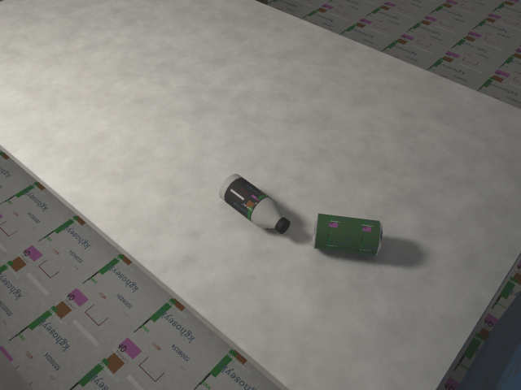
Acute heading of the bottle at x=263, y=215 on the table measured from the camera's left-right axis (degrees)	44°
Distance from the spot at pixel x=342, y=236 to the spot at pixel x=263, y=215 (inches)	6 inches
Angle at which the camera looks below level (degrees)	48°
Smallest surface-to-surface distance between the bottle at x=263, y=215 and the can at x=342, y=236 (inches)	2 inches
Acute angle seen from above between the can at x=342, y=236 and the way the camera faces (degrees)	80°
